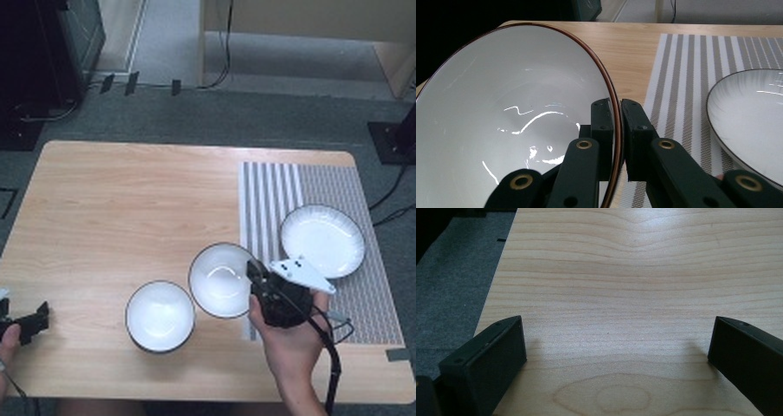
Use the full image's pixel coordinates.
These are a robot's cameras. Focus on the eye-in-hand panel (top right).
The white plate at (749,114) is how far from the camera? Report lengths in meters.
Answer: 0.253
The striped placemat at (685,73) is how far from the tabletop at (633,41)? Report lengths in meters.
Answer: 0.153
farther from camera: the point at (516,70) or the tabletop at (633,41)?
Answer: tabletop at (633,41)
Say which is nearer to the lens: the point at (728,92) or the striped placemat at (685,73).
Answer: point at (728,92)
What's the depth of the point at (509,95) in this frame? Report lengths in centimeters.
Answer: 17.2
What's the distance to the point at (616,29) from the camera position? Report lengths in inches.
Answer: 18.9
